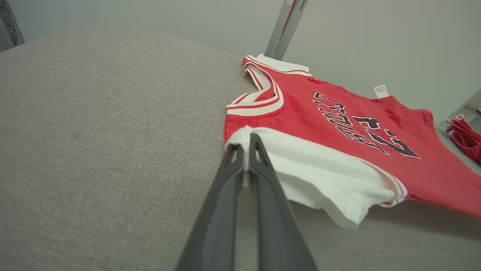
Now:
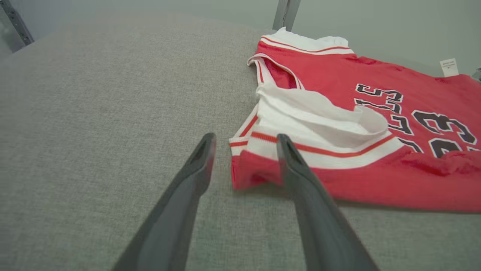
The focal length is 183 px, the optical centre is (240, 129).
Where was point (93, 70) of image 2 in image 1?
[72, 89]
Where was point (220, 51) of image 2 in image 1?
[205, 82]
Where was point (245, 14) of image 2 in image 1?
[239, 40]
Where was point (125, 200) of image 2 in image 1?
[82, 240]
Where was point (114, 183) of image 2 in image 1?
[73, 220]
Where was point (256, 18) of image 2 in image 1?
[249, 46]
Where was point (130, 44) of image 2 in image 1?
[117, 65]
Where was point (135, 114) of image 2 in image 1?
[107, 144]
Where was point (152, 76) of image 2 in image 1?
[133, 103]
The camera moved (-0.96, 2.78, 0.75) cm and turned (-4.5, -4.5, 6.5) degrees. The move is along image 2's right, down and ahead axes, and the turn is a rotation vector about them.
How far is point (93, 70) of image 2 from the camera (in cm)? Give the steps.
Match in image 1: (72, 89)
Lens distortion: too large to triangulate
Estimated depth ≈ 20.3 cm
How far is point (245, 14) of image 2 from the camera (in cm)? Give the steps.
Match in image 1: (239, 40)
Lens distortion: small
With the camera's turn undone = (239, 40) rotated by (4.5, 4.5, -6.5) degrees = (242, 21)
Disparity in y = 21 - 14 = 7 px, too small to triangulate
Estimated depth ≈ 65.7 cm
